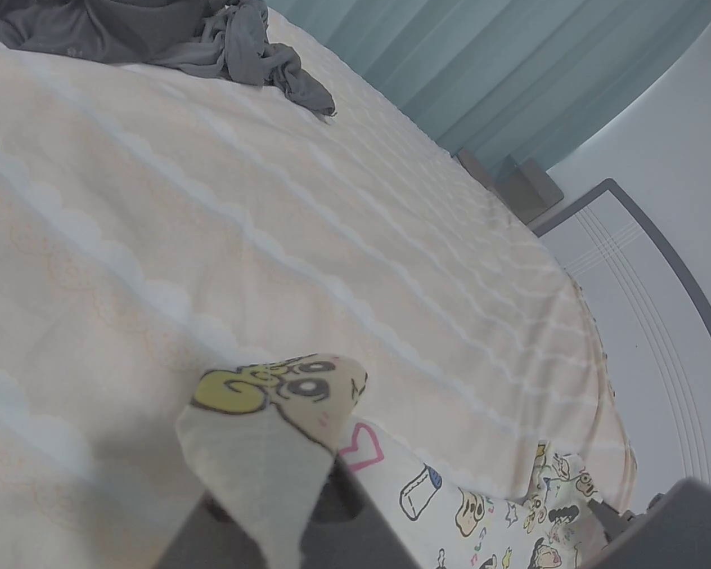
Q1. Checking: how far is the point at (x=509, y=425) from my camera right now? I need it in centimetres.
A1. 30.5

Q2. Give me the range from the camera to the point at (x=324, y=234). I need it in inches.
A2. 9.0

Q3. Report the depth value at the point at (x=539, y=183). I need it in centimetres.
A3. 120.3

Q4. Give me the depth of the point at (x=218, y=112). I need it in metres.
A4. 0.211

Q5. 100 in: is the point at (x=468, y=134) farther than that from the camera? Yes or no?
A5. No

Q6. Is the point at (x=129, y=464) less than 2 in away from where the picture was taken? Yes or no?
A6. No

